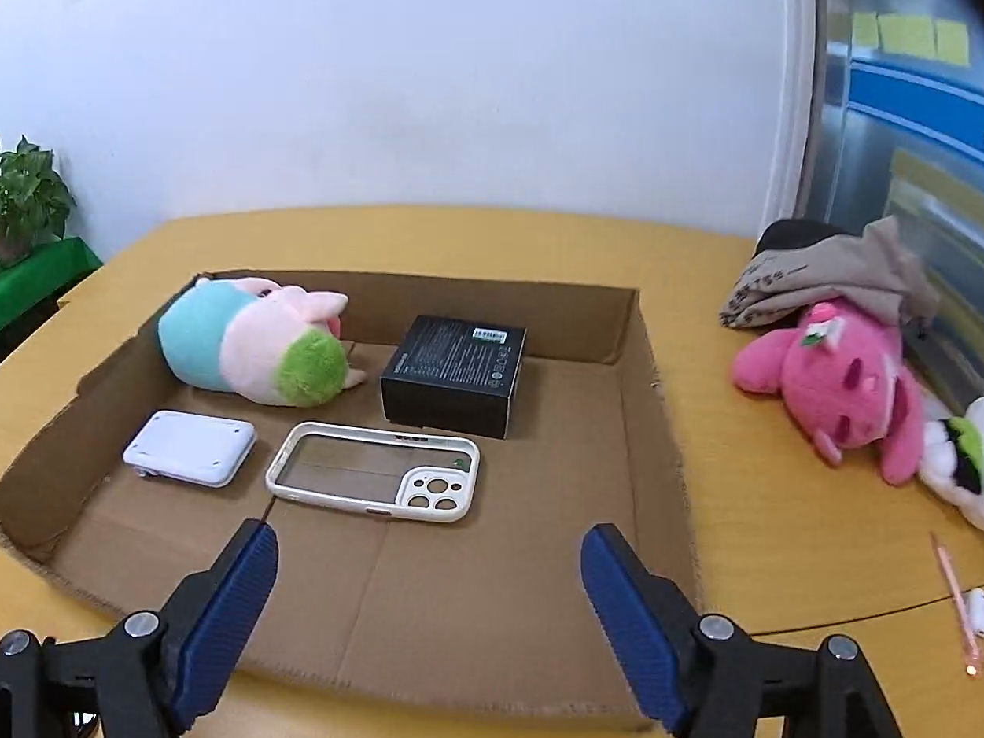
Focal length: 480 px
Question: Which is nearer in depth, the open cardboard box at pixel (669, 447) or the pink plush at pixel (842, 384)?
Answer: the open cardboard box

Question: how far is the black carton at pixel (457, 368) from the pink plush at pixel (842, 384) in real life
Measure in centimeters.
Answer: 33.8 cm

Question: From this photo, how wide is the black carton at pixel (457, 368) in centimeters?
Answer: 10.1 cm

